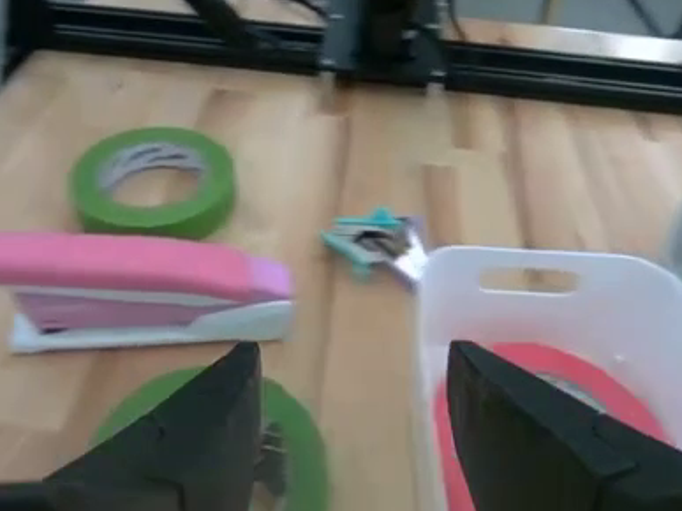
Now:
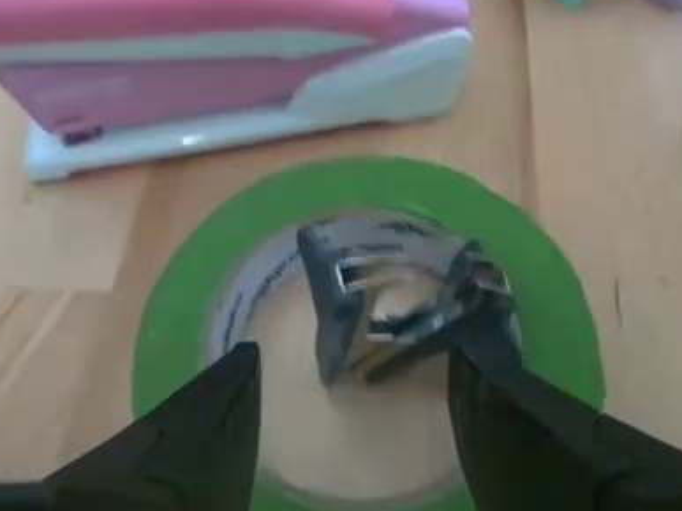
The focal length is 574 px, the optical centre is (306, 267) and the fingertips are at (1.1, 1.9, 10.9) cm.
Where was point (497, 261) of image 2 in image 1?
[282, 435]
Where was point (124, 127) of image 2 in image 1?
[83, 328]
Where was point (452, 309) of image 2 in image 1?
[259, 456]
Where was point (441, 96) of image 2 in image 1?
[274, 331]
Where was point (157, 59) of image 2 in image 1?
[115, 299]
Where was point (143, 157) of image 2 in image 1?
[93, 346]
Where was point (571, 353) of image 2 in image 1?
[311, 490]
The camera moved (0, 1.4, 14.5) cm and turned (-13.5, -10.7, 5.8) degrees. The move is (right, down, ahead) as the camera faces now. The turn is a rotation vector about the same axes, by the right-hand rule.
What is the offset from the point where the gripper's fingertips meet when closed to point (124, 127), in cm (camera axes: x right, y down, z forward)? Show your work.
Match in image 1: (83, 328)
Lens distortion: small
Without the rotation = (83, 328) rotated by (13.5, 10.7, -5.8) degrees = (200, 208)
Parallax in y = 208 - 127 = 81 px
Pixels from centre = 208 - 267 = -59 px
Depth = (focal length * move down - pixels from centre * move ahead) / parallax = (574 * 1.4 - (-59) * 14.5) / 81 = (803.6 - (-855.5)) / 81 = 1659.1 / 81 = 20.5 cm
Right of the camera = (x - centre x) * depth / focal length = (124 - 306) * 20.5 / 574 = -6.5 cm
Down from the camera = (y - centre y) * depth / focal length = (127 - 267) * 20.5 / 574 = -5.0 cm
From the fingertips = (right, down, depth) - fingertips = (-6.5, -5.0, 20.5) - (1.1, 1.9, 10.9) = (-7.6, -6.9, 9.6) cm
If I closed now, would that point be between the fingertips? no
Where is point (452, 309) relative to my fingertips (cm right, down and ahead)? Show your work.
Match in image 1: (259, 456)
Lens distortion: small
Without the rotation = (259, 456) rotated by (13.5, 10.7, -5.8) degrees = (378, 313)
Parallax in x = 378 - 452 = -74 px
Pixels from centre = 378 - 306 = 72 px
Depth = (focal length * move right - pixels from centre * move ahead) / parallax = (574 * 0 - 72 * 14.5) / (-74) = (0 - 1044) / (-74) = -1044 / (-74) = 14.1 cm
Right of the camera = (x - centre x) * depth / focal length = (452 - 306) * 14.1 / 574 = 3.6 cm
Down from the camera = (y - centre y) * depth / focal length = (309 - 267) * 14.1 / 574 = 1.0 cm
From the fingertips = (right, down, depth) - fingertips = (3.6, 1.0, 14.1) - (1.1, 1.9, 10.9) = (2.5, -0.9, 3.2) cm
If I closed now, would that point be between the fingertips? no
